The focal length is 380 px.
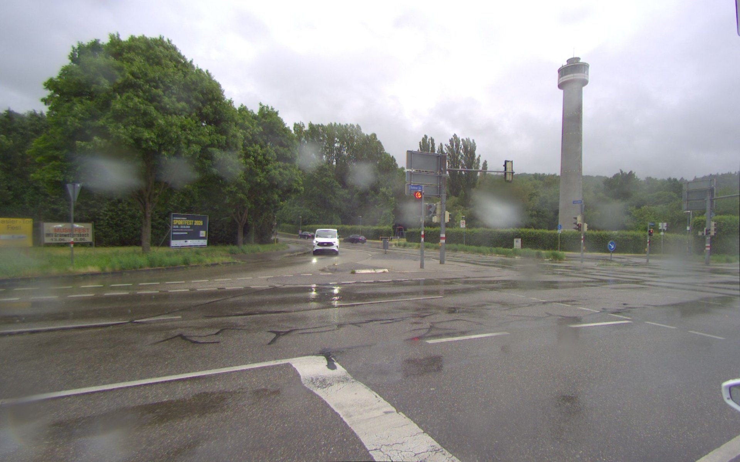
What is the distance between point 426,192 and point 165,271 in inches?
533

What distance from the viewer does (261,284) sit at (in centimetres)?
1102

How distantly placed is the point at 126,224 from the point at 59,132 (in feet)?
71.4

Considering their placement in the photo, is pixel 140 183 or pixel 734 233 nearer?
pixel 140 183

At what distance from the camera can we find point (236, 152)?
28.1 meters

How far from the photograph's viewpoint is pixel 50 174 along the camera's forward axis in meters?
17.8

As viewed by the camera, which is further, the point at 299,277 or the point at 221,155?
the point at 221,155

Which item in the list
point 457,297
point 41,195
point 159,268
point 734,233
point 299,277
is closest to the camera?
point 457,297

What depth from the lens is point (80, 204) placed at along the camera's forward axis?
35.9m

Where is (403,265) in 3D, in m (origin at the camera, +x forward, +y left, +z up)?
(17.32, -1.38, -1.39)

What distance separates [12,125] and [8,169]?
4316 mm

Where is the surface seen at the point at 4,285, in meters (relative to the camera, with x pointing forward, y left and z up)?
(11.32, 10.98, -1.49)

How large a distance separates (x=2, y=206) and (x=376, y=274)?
124 feet

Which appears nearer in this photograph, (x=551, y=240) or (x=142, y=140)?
(x=142, y=140)

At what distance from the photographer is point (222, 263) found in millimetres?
18447

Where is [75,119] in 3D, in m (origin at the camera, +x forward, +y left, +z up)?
(17.56, 13.75, 5.10)

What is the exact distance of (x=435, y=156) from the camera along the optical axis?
71.2ft

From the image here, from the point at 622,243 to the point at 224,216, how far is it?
151ft

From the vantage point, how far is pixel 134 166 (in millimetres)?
20114

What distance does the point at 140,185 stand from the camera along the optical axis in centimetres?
2102

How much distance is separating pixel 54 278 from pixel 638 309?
16.3m

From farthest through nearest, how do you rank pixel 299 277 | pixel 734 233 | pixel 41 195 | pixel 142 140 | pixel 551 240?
pixel 551 240 > pixel 734 233 > pixel 41 195 > pixel 142 140 > pixel 299 277

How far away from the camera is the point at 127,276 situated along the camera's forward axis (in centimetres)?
1441
